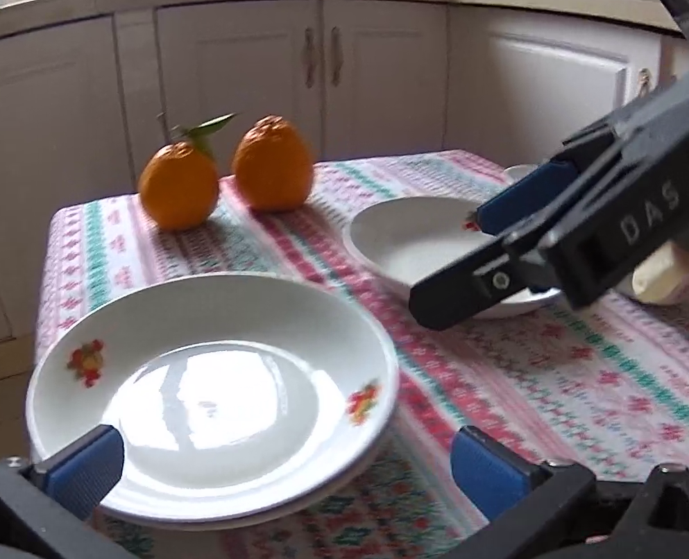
- Taking depth into account, what's the distance between the surface at <392, 62> and the surface at <268, 164> in m? Roughly is fine. Answer in JSON.
- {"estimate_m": 0.90}
- Taking depth into account, what's the distance between the surface at <624, 124> and the surface at <191, 114> in m? Roughly is fine. Answer in JSON.
- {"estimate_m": 1.03}
- Taking depth into account, what's the distance between the surface at <60, 83> and the surface at <275, 213> in m? Roughly is fine. Answer in JSON.
- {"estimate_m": 0.70}
- what depth is the surface at <268, 164> at
Give it in m. Roughly is fine. Answer in JSON.
- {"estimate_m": 0.48}
- I want to know how far the surface at <191, 114> is from the camera. Give it in m. Roughly is fine. Answer in JSON.
- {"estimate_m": 1.06}
- At what distance from the camera does the surface at <273, 394> appear in m? Roughly is fine. Answer in JSON.
- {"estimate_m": 0.27}
